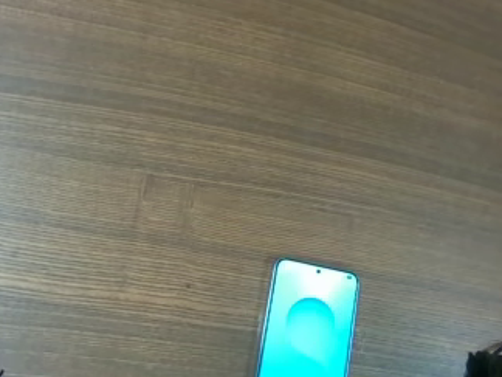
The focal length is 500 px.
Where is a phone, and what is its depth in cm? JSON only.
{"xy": [306, 351], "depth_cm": 37.6}
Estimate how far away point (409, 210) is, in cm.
43.1
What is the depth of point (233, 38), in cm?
41.7
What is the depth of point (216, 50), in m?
0.411
